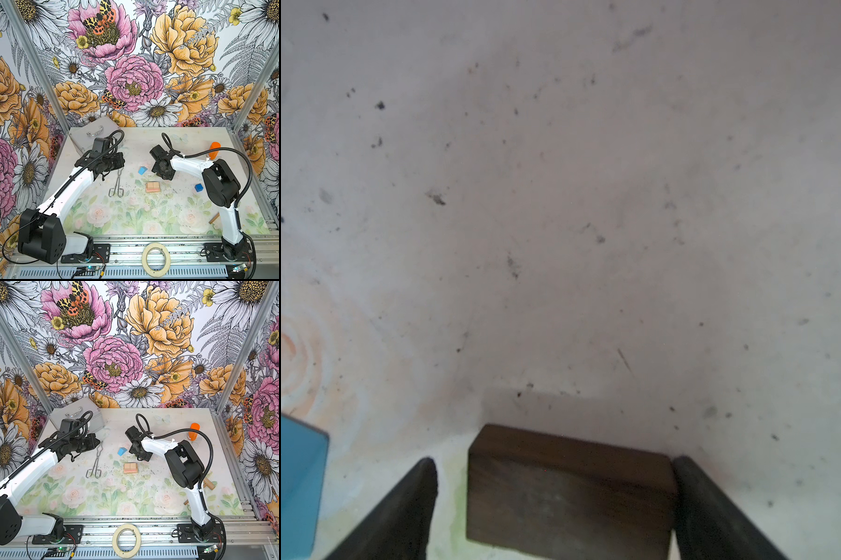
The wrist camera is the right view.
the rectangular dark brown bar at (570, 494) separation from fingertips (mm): 8
